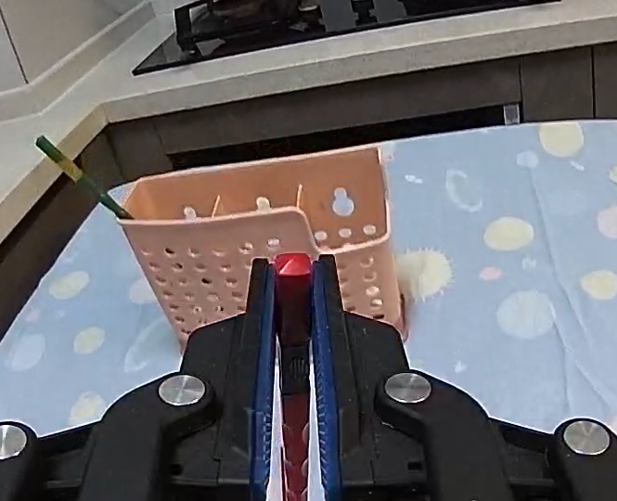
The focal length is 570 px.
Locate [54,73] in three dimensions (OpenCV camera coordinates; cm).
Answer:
(-47.8, -31.5, 96.5)

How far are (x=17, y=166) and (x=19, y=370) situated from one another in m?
0.38

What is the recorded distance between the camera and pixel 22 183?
70.7 cm

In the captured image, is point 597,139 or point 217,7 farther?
point 217,7

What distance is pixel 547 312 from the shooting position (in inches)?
16.55

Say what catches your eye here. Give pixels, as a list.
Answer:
- red chopstick (292, 266)

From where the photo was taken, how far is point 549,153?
577 mm

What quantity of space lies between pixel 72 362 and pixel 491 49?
67.0cm

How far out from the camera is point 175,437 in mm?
71

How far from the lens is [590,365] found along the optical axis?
1.211 ft

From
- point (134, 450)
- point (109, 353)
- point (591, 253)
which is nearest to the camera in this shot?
point (134, 450)

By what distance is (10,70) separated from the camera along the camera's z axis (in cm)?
88.9

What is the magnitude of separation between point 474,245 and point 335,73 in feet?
1.36

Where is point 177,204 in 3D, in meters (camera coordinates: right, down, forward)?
(-0.101, -0.034, 0.436)

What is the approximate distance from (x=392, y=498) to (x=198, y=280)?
1.145 feet

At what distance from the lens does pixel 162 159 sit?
0.96 metres

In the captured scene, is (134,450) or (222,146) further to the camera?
(222,146)

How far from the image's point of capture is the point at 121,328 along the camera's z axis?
515mm
